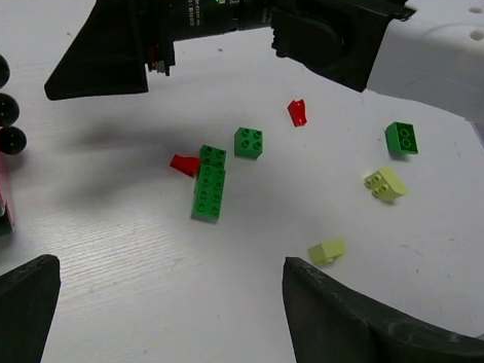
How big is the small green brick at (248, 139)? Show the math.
Physical span ≈ 3.7 cm
Opposite edges: (248, 129), (248, 157)
Apparent span = 157 - 129 = 28 px
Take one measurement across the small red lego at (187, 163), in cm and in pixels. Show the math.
Physical span ≈ 3.4 cm
Opposite edges: (174, 157), (199, 169)
Apparent span = √((199 - 174)² + (169 - 157)²) = 28 px
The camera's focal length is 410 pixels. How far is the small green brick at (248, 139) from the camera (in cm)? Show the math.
Depth = focal length · physical span / apparent span = 410 · 3.7 / 28 = 54.2 cm
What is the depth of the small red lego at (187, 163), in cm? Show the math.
Depth = focal length · physical span / apparent span = 410 · 3.4 / 28 = 49.8 cm
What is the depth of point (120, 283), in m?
0.441
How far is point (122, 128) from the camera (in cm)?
49.8
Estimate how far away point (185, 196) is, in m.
0.491
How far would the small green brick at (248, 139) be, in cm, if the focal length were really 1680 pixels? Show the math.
Depth = focal length · physical span / apparent span = 1680 · 3.7 / 28 = 222.0 cm
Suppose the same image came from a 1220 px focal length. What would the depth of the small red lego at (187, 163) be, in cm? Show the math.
Depth = focal length · physical span / apparent span = 1220 · 3.4 / 28 = 148.1 cm
